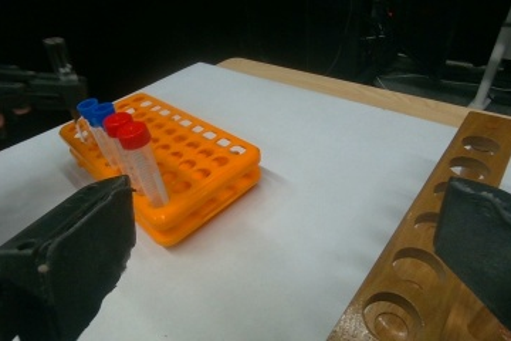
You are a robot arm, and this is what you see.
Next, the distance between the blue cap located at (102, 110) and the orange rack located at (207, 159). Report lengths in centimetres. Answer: 10.0 cm
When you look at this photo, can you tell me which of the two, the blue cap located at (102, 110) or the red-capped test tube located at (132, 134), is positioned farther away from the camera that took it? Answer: the blue cap
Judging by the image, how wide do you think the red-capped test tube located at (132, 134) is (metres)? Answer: 0.019 m
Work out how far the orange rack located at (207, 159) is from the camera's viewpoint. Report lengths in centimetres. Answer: 29.6 cm
